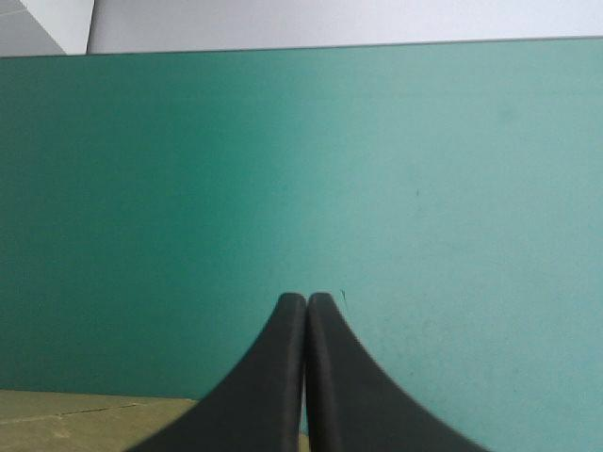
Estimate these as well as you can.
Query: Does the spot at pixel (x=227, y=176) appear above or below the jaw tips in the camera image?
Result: above
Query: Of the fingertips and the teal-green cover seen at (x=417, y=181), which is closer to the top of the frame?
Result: the teal-green cover seen at (x=417, y=181)
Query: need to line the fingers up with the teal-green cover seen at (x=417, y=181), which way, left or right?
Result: right
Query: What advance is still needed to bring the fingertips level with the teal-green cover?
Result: about 8.6 in
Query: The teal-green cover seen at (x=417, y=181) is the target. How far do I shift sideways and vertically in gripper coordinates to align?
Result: right: 3.3 in and down: 1.2 in
